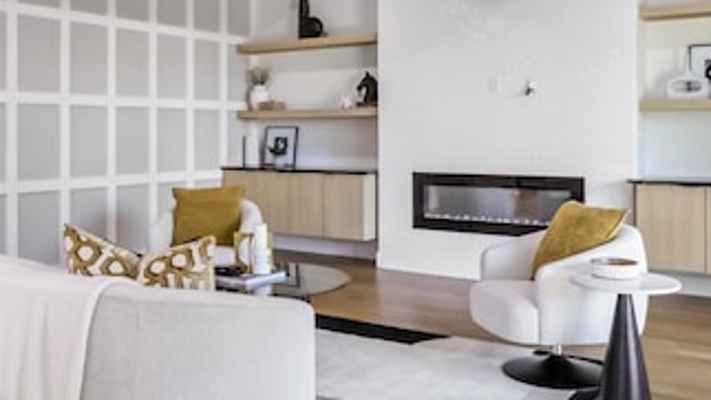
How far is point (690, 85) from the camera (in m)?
5.36
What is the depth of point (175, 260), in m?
2.49
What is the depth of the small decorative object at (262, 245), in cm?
376.2
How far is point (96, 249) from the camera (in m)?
2.56
